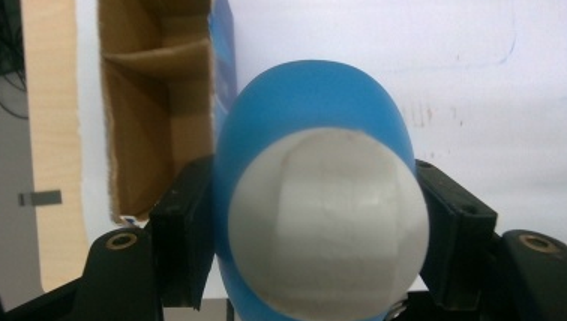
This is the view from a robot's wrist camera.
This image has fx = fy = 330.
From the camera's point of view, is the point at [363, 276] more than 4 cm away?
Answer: yes
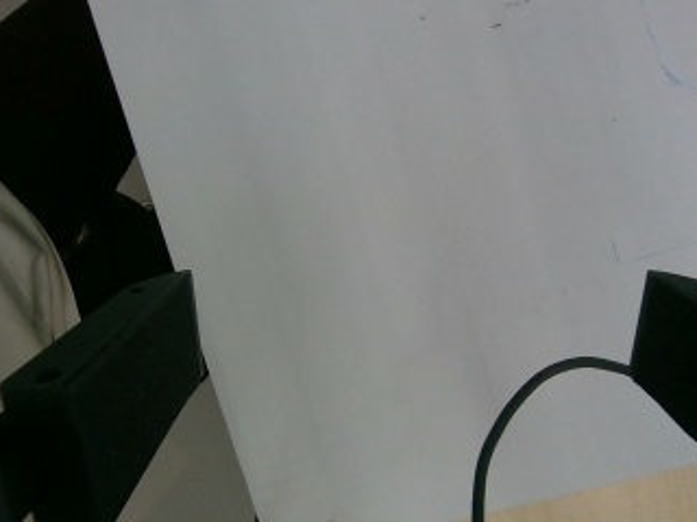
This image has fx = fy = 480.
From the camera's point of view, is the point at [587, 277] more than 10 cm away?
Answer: yes
